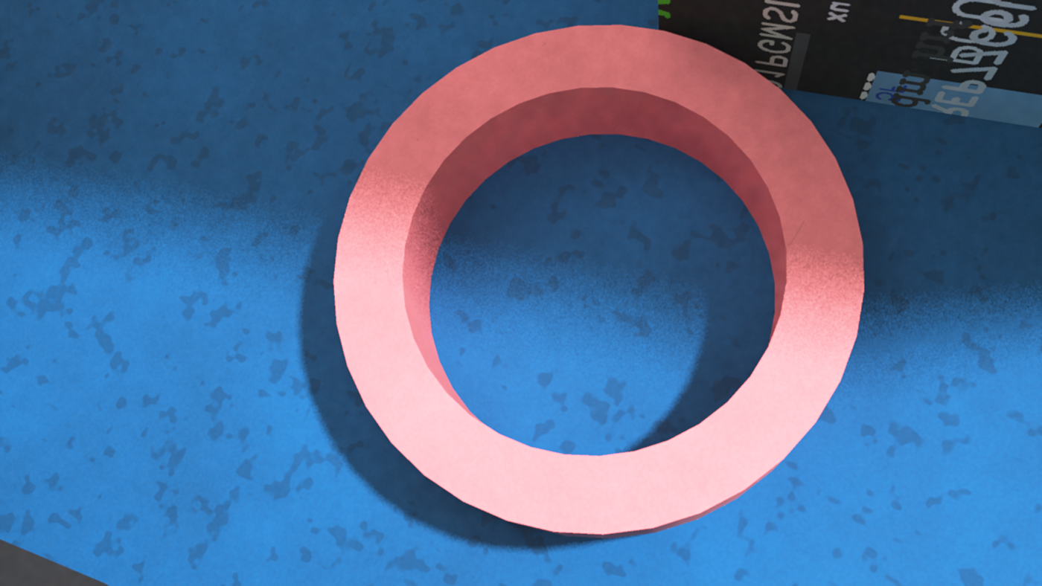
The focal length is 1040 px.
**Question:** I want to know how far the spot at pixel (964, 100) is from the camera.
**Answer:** 220 millimeters

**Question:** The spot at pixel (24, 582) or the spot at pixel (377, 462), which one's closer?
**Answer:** the spot at pixel (24, 582)

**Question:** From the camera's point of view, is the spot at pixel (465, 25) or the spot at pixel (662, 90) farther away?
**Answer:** the spot at pixel (465, 25)

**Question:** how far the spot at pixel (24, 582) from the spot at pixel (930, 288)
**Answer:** 177 millimeters

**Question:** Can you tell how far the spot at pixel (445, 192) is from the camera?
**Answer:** 226 millimeters

